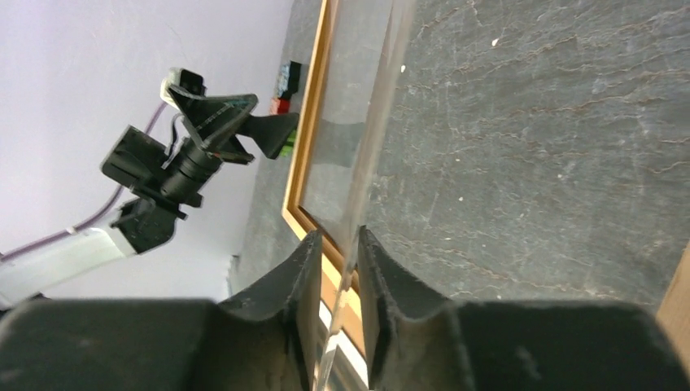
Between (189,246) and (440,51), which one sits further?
(189,246)

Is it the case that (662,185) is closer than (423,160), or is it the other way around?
(662,185)

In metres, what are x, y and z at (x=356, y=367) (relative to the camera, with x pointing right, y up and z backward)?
(0.012, -0.147, -0.301)

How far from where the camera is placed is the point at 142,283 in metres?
0.88

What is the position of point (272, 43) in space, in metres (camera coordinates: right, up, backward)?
(-0.151, 0.326, -0.747)

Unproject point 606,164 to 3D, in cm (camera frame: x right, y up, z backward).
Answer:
(11.2, 1.4, -14.9)

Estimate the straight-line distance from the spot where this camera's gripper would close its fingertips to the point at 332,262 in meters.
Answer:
0.20

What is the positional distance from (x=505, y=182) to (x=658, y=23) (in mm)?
89

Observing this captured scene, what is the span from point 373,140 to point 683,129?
0.740 feet

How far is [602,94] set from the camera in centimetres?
15.3

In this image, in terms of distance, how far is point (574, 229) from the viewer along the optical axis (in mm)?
158

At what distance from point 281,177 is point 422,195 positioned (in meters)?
0.38

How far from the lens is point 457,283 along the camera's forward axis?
217 mm

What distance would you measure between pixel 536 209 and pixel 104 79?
30.90 inches

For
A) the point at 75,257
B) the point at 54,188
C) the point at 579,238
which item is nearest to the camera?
the point at 579,238

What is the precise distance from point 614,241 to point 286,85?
0.51 m

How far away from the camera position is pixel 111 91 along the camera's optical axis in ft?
2.25

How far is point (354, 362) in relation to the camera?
0.31 m

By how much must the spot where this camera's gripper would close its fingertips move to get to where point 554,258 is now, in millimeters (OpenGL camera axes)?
(101, -12, -15)

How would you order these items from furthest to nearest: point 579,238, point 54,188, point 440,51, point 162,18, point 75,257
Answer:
1. point 54,188
2. point 162,18
3. point 75,257
4. point 440,51
5. point 579,238

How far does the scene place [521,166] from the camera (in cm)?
18.5

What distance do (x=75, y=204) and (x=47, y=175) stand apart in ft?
0.25

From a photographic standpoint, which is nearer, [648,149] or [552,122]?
[648,149]

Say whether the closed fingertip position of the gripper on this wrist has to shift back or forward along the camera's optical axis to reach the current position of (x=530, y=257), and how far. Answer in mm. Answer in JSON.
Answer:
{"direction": "forward", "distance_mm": 26}

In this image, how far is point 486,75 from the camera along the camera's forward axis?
0.699ft

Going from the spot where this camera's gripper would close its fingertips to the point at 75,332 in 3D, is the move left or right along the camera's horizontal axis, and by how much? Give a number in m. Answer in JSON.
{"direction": "left", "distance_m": 0.023}

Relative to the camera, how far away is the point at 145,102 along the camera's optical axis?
71.4 centimetres
